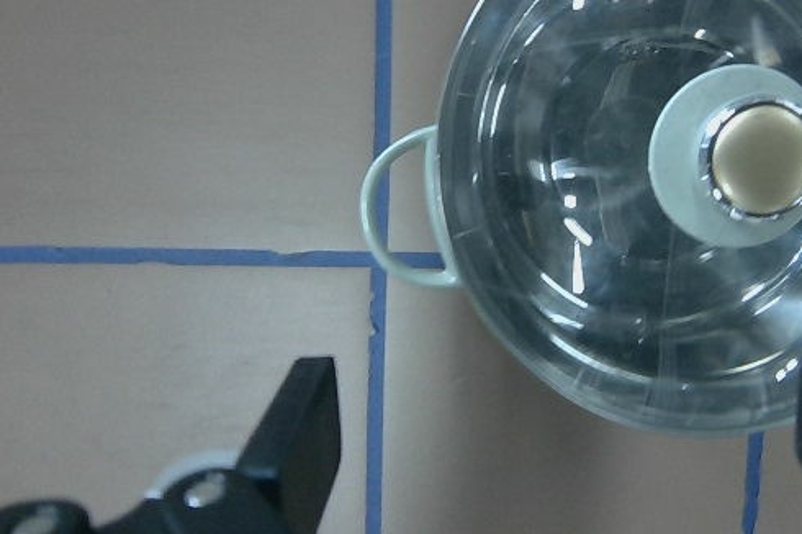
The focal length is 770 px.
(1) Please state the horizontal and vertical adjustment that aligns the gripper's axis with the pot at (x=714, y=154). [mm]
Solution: It's 57 mm right and 29 mm up.
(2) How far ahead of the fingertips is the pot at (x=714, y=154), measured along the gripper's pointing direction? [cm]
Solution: Still 12 cm.
